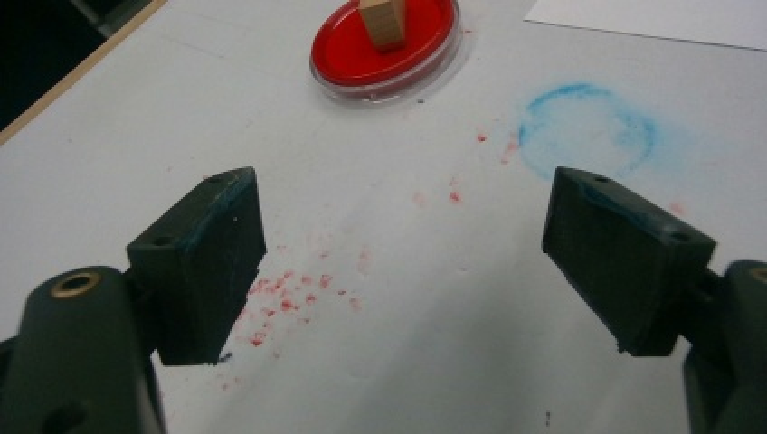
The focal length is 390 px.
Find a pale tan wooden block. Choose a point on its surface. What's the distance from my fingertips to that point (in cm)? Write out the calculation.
Where the fingertips would meet: pixel (401, 200), depth ~ 10.8 cm
Pale tan wooden block: pixel (388, 35), depth ~ 18.1 cm
Ahead = object depth - fingertip depth = 18.1 - 10.8 = 7.3 cm
Right of the fingertips ~ -0.3 cm
Down from the fingertips ~ -7.9 cm
Straight-line distance = sqrt(ahead**2 + right**2 + down**2) = sqrt(7.3**2 + (-0.3)**2 + (-7.9)**2) = 10.8 cm
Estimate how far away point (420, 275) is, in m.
0.14
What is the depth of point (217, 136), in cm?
22.4
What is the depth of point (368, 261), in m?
0.15
